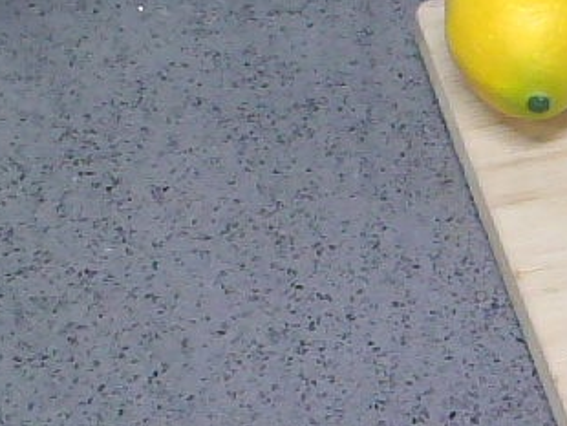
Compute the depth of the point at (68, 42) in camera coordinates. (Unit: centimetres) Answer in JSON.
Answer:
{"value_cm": 44}
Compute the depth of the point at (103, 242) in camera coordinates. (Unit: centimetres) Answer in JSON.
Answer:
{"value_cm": 37}
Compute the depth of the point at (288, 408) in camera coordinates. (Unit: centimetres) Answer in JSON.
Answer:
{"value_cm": 32}
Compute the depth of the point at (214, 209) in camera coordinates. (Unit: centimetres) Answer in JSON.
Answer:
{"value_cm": 37}
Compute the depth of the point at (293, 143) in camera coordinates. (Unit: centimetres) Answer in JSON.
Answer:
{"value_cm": 39}
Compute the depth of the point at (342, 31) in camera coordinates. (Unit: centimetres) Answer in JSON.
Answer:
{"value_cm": 43}
